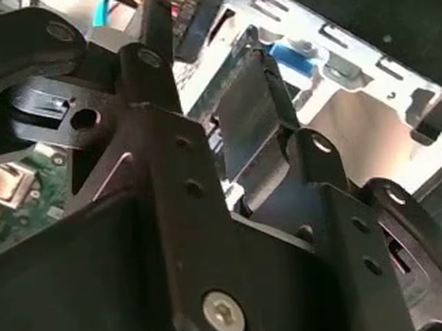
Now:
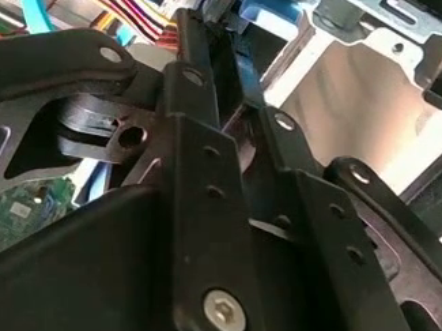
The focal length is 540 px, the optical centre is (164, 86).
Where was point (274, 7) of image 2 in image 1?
[291, 62]
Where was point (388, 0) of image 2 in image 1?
[382, 62]
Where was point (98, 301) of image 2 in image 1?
on the gripper
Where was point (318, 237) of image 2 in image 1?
on the gripper
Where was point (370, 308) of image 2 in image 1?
on the gripper
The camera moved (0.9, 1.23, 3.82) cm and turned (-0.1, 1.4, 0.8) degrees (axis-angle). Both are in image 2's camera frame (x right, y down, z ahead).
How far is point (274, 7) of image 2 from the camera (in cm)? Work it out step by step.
Match in image 1: (291, 62)
Lens distortion: small
Corrected for the turn = (291, 62) rotated by (0.1, -1.4, -0.8) degrees = (277, 60)
Parallax in y = 60 - 7 = 53 px
Pixels from centre = 60 - 86 = -26 px
Depth = (focal length * move down - pixels from centre * move ahead) / parallax = (540 * 1.23 - (-26) * 3.82) / 53 = (664.2 - (-99.32)) / 53 = 763.52 / 53 = 14.4 cm
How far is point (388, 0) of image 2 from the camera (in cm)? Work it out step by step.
Match in image 1: (382, 62)
Lens distortion: small
Corrected for the turn = (382, 62) rotated by (0.1, -1.4, -0.8) degrees = (366, 58)
Parallax in y = 58 - 0 = 58 px
Pixels from centre = 58 - 86 = -28 px
Depth = (focal length * move down - pixels from centre * move ahead) / parallax = (540 * 1.23 - (-28) * 3.82) / 58 = (664.2 - (-106.96)) / 58 = 771.16 / 58 = 13.3 cm
